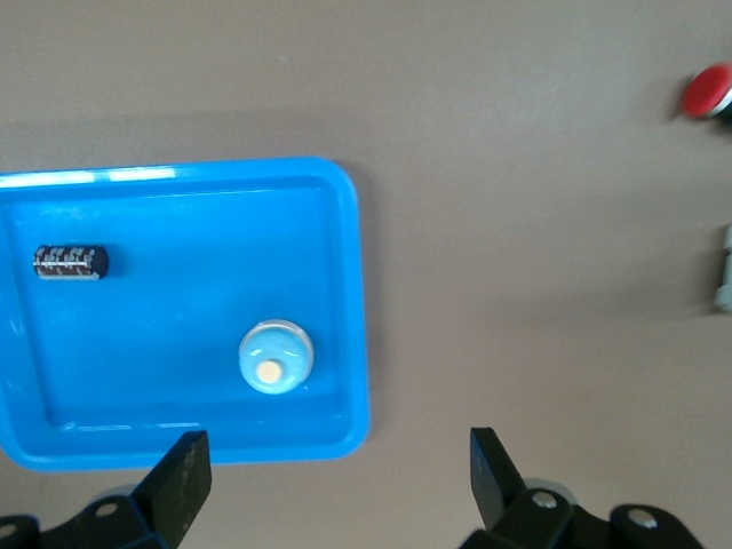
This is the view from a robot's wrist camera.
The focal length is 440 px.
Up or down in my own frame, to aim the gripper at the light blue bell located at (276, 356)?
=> down
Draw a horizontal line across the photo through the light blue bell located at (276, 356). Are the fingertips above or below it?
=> below
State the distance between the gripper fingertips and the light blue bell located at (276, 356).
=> 0.213 m
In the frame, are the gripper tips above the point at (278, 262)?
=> no
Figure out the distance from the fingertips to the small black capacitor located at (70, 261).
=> 0.309 m
